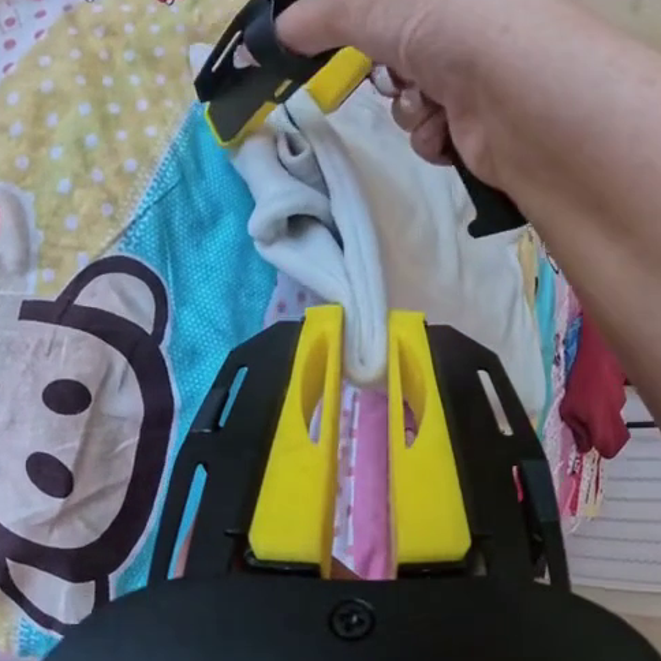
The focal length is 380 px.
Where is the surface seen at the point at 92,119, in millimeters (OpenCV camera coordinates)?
(-133, -113, 170)

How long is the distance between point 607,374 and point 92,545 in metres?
0.903

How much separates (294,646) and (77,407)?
157 millimetres

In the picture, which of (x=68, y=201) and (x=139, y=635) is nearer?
(x=139, y=635)

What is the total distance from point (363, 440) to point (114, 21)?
1.119 feet

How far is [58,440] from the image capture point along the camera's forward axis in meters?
0.145

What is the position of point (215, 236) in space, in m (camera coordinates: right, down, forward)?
(-0.071, -0.056, 0.225)

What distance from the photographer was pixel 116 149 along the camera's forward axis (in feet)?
0.595

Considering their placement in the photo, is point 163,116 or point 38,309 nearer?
point 38,309

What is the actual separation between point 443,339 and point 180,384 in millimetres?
148

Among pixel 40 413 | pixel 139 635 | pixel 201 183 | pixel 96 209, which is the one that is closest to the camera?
pixel 139 635

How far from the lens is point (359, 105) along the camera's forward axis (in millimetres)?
327

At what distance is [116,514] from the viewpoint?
158mm

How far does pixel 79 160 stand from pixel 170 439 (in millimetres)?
153

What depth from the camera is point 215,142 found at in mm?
228

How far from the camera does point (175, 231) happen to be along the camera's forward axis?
208 millimetres

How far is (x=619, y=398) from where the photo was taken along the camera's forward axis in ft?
2.374

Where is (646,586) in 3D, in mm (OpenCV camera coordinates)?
(1717, 1465, 1381)

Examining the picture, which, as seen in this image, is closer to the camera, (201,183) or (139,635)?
(139,635)

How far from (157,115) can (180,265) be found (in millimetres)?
95

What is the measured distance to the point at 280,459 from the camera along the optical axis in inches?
3.05

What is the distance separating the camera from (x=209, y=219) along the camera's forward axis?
22.4 cm

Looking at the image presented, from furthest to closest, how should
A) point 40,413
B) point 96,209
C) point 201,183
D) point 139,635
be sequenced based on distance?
1. point 201,183
2. point 96,209
3. point 40,413
4. point 139,635
